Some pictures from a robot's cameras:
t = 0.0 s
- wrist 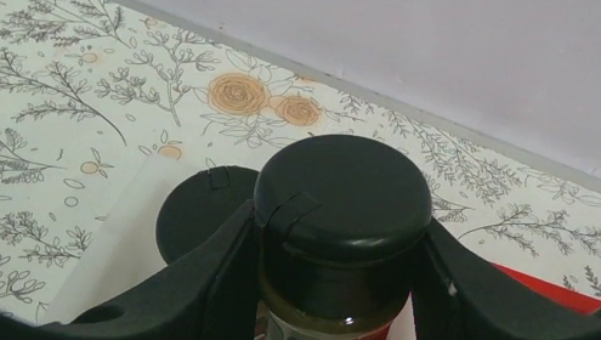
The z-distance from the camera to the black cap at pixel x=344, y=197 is 12 cm.
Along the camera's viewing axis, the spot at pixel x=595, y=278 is 30 cm out.
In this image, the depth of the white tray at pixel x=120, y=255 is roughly 26 cm.
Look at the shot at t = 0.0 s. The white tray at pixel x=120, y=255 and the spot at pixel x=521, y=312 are 22 cm apart.
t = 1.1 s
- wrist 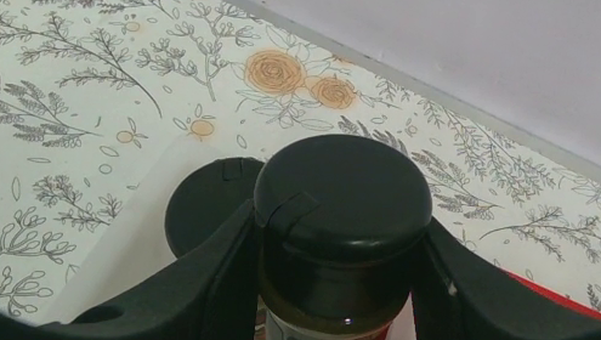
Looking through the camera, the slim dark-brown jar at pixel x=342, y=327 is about 12 cm away.
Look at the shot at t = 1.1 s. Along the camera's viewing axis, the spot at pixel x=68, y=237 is 26 cm out.
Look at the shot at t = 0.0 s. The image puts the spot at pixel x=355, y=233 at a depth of 11 cm.
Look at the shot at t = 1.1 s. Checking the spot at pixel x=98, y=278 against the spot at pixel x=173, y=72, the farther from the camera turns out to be the spot at pixel x=173, y=72.
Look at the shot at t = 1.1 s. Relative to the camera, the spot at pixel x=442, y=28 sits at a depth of 33 cm.
